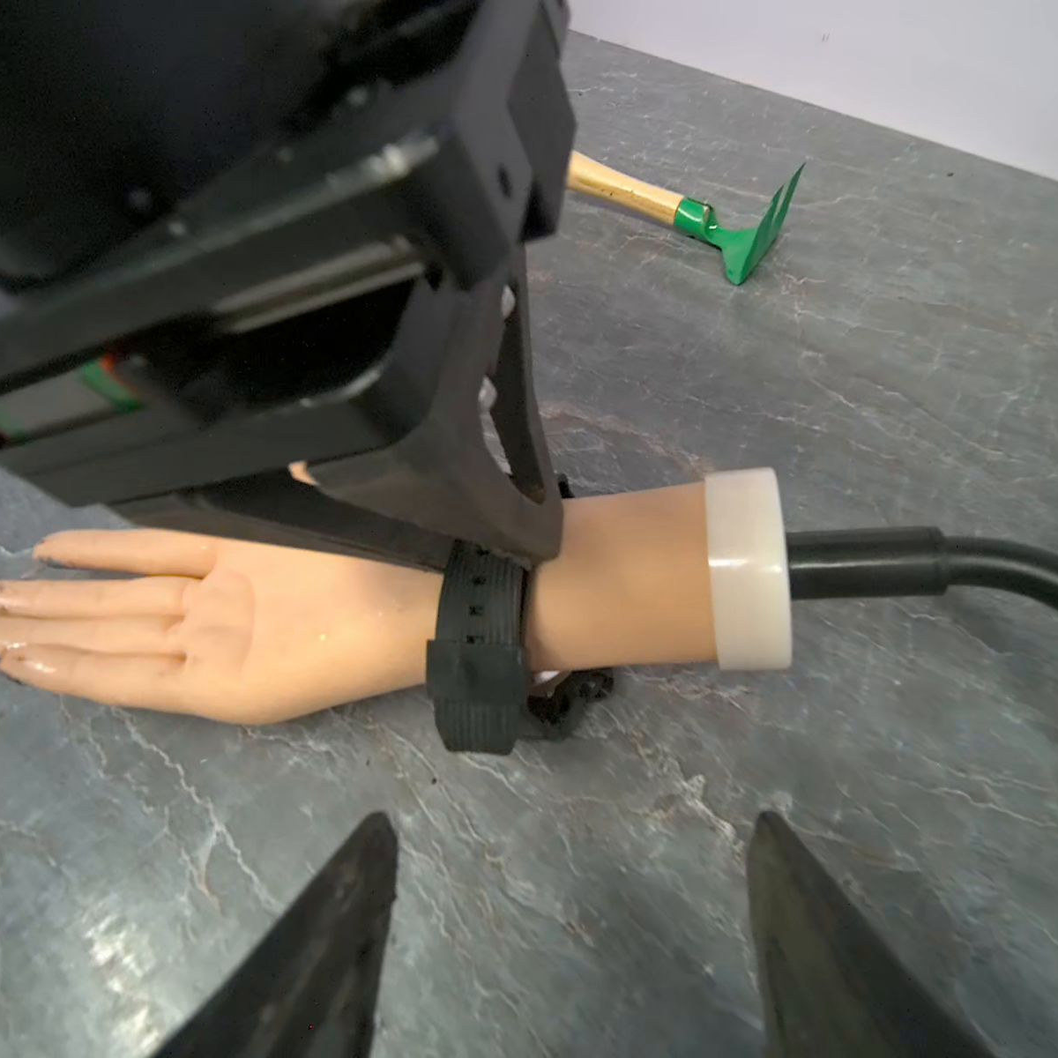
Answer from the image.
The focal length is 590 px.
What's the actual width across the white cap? about 1.7 cm
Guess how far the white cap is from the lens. about 13.9 cm
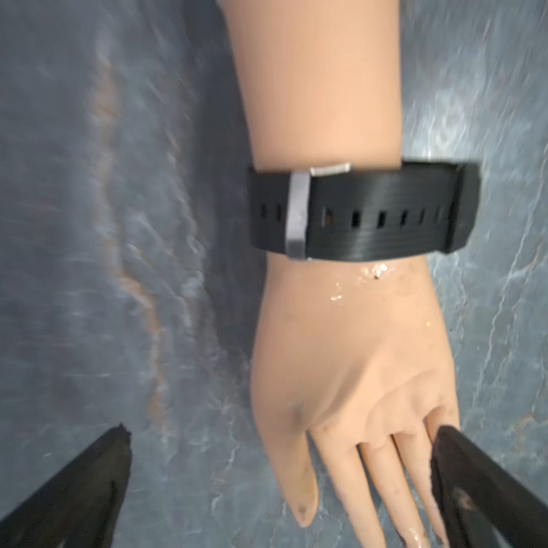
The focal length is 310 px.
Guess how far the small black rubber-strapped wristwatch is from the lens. about 8.7 cm
